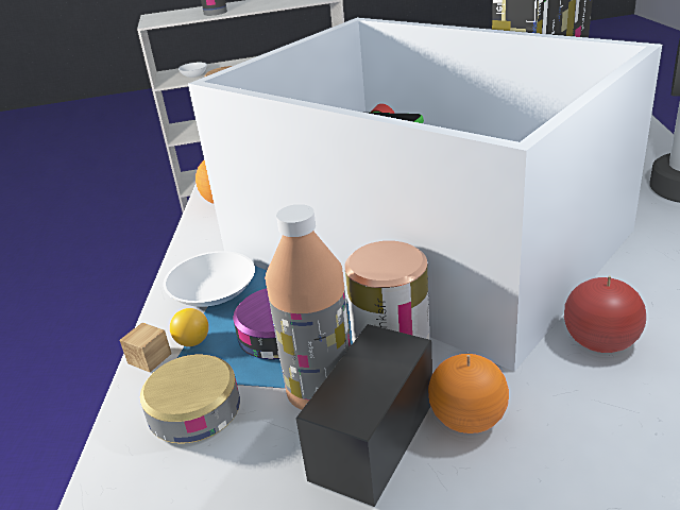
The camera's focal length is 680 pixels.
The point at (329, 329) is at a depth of fifty-six centimetres.
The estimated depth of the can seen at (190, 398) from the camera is fifty-eight centimetres.
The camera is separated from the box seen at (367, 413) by fifty centimetres.
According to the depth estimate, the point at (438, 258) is sixty-two centimetres from the camera.
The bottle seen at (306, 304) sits fifty-four centimetres from the camera.
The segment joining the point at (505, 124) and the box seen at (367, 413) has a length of forty-eight centimetres.
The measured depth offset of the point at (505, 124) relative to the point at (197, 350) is fifteen centimetres.
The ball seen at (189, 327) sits sixty-eight centimetres from the camera.
